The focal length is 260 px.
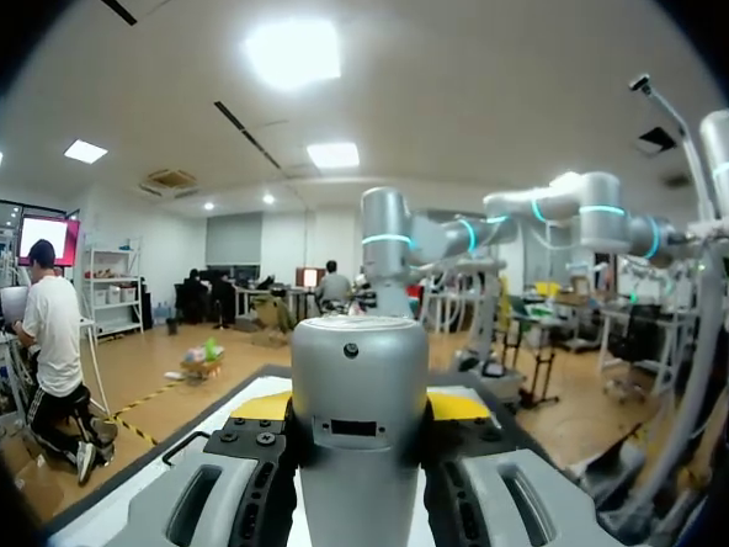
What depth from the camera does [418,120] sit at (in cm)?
230.7

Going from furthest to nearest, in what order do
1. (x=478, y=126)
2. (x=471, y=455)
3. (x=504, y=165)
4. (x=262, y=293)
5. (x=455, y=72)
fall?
(x=262, y=293), (x=504, y=165), (x=478, y=126), (x=455, y=72), (x=471, y=455)

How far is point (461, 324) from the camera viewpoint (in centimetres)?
438.2

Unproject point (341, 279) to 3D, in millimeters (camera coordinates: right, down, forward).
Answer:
(-355, 87, 4069)

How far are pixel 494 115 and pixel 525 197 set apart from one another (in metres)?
2.053

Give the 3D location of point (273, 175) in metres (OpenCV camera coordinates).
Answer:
(-1.414, -1.545, 3.722)

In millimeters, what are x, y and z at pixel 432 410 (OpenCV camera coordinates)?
(25, 50, 83)

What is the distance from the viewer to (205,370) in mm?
2098

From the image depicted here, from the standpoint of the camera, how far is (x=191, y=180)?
11.118ft

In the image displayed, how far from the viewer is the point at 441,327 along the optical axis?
4.852 m

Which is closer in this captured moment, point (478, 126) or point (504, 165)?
point (478, 126)

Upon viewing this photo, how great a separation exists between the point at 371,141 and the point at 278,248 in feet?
10.217

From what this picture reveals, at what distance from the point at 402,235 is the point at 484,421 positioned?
0.458 metres

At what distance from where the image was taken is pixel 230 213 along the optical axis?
5105 mm

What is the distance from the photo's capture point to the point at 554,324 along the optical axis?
162.2 centimetres

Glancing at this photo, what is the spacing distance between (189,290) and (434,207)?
17.518 feet

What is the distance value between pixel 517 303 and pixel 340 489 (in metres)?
2.540

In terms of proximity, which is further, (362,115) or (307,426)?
(362,115)

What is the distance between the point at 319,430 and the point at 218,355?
9.456ft

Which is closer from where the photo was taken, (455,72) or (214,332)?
(455,72)

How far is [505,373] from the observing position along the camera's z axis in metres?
1.756

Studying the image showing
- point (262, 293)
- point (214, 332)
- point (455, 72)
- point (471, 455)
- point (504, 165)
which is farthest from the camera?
point (262, 293)

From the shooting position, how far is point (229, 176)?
3.559 metres
